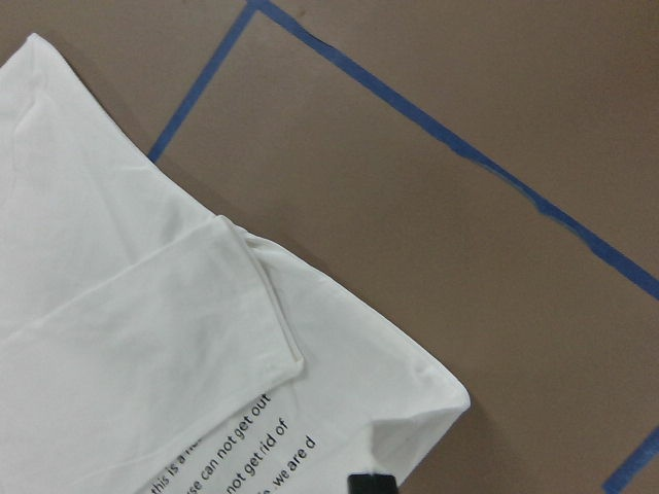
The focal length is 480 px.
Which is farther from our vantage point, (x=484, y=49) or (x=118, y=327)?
(x=118, y=327)

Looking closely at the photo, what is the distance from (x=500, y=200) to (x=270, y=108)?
18.0cm

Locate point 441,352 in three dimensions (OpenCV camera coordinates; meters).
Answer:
(0.076, 0.074, 0.329)

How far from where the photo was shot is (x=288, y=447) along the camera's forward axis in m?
0.35

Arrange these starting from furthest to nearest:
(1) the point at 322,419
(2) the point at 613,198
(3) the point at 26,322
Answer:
1. (3) the point at 26,322
2. (1) the point at 322,419
3. (2) the point at 613,198

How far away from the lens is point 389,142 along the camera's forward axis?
0.34m

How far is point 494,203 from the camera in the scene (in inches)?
12.61

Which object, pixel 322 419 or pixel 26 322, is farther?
pixel 26 322

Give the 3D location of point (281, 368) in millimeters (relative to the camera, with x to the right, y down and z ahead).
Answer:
(-37, 92, 354)

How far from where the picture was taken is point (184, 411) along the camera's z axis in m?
0.37

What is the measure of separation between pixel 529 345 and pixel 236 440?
0.738ft

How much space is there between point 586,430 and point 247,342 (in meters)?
0.24

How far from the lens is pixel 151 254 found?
0.37 m

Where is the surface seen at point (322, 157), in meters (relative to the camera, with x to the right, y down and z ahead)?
(-0.006, -0.064, 0.349)

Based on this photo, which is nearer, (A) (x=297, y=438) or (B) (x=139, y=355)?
(A) (x=297, y=438)

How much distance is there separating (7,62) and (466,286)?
0.43 meters

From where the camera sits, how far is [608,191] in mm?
304

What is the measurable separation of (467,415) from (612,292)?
0.12 metres

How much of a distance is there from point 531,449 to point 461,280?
0.393 feet

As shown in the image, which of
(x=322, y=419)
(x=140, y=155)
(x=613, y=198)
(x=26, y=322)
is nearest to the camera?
(x=613, y=198)

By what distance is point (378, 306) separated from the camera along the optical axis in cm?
34.1

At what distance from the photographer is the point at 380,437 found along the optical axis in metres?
0.33

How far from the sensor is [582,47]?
306mm
